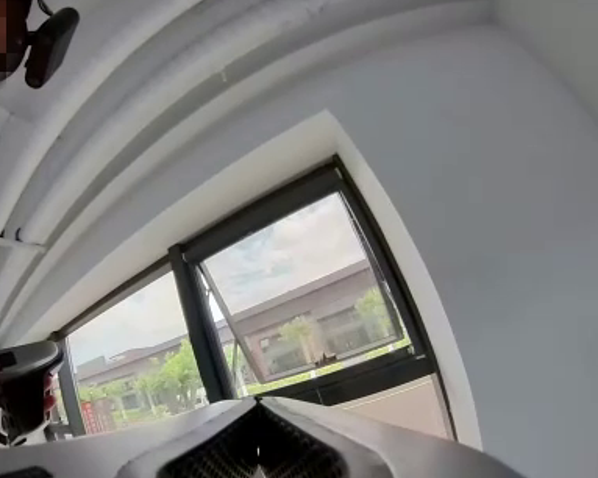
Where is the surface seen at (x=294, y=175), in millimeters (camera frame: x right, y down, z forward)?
(-17, -277, 1041)

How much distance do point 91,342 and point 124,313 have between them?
0.523 m

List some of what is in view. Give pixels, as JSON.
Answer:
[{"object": "window", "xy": [284, 300]}]

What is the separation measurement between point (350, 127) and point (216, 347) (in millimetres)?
1007

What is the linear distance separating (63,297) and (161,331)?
667 mm

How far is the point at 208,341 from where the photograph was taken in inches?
36.68

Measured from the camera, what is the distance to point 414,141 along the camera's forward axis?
0.679 metres

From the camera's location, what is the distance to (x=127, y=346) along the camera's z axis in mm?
1163

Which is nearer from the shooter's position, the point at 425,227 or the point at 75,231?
the point at 425,227

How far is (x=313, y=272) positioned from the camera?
1.123 meters

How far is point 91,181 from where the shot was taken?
74.9 cm

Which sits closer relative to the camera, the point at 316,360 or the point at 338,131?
the point at 338,131

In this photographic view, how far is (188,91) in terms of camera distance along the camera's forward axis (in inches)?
27.29

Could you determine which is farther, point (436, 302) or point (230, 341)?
point (230, 341)

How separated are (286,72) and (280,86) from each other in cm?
5.7

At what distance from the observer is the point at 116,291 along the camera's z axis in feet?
3.921

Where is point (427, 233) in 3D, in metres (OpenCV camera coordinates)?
(0.333, -0.022, 0.598)

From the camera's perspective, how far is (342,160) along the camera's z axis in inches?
38.47
